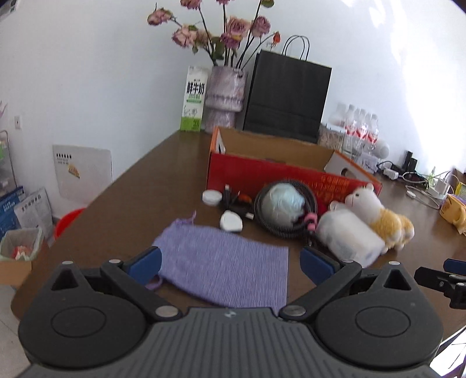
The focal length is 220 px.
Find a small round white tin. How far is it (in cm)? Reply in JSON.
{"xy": [212, 197], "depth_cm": 32.3}
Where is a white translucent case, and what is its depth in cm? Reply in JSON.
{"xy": [349, 235], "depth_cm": 23.9}
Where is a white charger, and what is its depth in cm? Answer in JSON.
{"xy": [231, 222], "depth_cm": 27.2}
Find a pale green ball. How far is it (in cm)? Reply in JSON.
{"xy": [281, 203], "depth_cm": 26.6}
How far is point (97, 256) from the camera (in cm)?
19.4
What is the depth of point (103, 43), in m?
0.646
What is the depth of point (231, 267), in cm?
21.2
